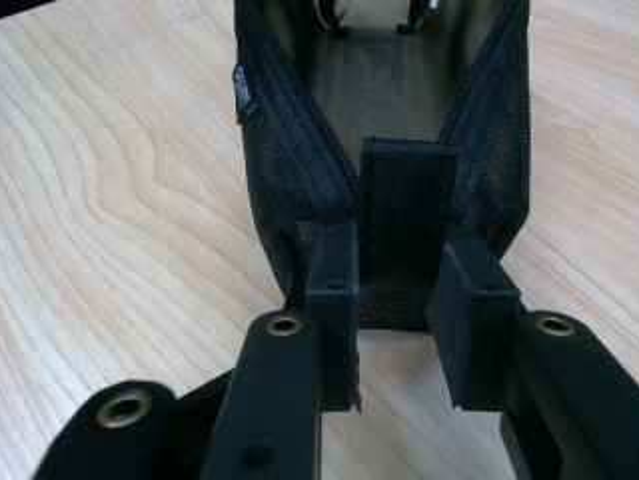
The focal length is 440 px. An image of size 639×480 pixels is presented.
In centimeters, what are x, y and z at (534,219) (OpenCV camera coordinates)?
(8.9, -0.9, 17.2)

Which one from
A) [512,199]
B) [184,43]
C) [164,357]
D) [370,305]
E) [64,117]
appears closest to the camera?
[512,199]

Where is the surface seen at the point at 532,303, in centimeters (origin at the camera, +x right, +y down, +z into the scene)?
(7.7, 2.3, 15.1)

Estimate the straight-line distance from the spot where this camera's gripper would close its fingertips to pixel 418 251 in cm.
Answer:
2.2

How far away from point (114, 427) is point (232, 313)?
0.101 metres

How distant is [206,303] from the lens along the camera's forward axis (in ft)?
0.529

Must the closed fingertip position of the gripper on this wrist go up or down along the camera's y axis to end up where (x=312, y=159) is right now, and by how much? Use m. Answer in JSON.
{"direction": "up", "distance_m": 0.024}

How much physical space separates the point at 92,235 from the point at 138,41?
5.82 inches

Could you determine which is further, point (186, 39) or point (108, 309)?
point (186, 39)

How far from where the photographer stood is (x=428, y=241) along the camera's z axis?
8.9 centimetres

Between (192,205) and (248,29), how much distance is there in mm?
90

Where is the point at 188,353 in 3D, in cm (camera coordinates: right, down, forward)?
(-4.4, 3.8, 15.0)

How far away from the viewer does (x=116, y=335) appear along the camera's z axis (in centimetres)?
15.6

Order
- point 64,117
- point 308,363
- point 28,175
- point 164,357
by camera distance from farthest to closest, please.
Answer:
1. point 64,117
2. point 28,175
3. point 164,357
4. point 308,363

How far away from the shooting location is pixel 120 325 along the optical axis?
0.158 metres

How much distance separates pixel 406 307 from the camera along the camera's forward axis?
118 mm

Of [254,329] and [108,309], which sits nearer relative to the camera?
[254,329]

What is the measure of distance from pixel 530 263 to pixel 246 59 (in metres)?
0.123

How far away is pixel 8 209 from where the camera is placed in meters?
0.195

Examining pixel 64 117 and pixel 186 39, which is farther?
pixel 186 39

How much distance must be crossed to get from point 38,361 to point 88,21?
231 mm

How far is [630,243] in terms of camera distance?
0.532ft

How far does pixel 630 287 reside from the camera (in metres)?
0.151

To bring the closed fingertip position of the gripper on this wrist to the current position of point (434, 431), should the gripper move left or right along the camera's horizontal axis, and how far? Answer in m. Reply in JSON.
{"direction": "right", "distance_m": 0.018}

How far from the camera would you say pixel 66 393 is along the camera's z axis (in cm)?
14.6

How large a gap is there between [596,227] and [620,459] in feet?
0.492

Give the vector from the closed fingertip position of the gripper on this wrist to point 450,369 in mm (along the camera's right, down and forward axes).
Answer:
(8, 19, -29)
